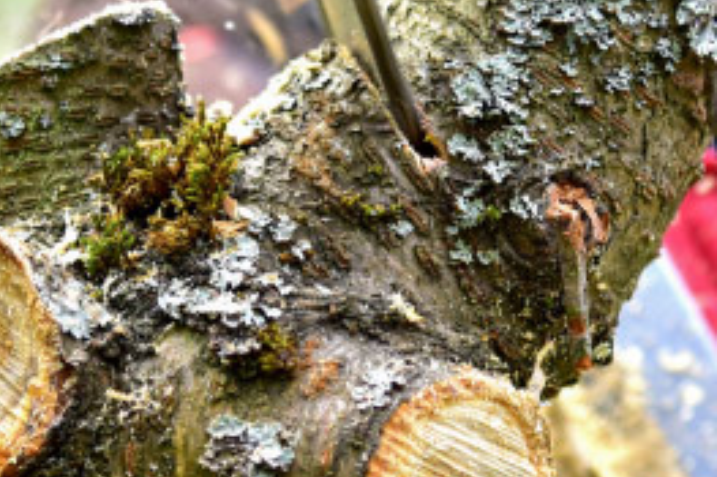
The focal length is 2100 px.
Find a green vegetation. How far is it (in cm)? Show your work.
Position in the image: (164, 192)
Opposite edges: (88, 265), (227, 124)
Size in pixels = √((227 - 88)² + (265 - 124)²) = 198 px
True size ≈ 5.6 cm
Distance from the camera = focal length × true size / size in pixels = 2100 × 5.6 / 198 = 59.4 cm
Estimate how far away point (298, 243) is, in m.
0.588
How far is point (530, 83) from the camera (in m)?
0.614
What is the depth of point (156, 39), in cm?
62.4
